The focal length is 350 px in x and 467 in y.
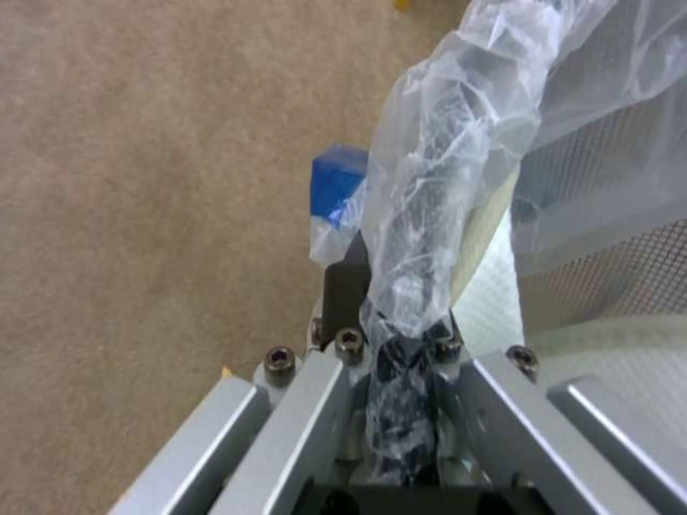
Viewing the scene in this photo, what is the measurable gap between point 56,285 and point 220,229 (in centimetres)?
16.7

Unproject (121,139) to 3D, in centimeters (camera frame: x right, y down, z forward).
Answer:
(-26.5, -10.6, 40.9)

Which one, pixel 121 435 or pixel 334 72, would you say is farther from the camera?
pixel 334 72

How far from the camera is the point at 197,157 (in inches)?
17.24

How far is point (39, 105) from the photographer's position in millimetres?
386

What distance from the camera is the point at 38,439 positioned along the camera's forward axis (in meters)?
0.313

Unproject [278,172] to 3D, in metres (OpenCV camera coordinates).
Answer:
(-0.089, -0.088, 0.475)

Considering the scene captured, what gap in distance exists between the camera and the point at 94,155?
393 mm

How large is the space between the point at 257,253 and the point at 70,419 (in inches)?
8.75

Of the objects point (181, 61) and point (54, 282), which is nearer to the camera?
point (54, 282)

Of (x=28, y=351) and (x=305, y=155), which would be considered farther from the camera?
(x=305, y=155)

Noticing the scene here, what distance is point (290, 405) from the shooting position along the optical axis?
78 millimetres

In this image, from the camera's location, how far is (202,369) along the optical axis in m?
0.378

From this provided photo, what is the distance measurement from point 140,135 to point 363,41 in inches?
14.78

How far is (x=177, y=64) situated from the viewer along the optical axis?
461mm

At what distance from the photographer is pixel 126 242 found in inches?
15.04

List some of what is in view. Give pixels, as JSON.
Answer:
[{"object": "mesh wall", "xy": [615, 235]}]

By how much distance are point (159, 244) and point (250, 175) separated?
12.9 cm
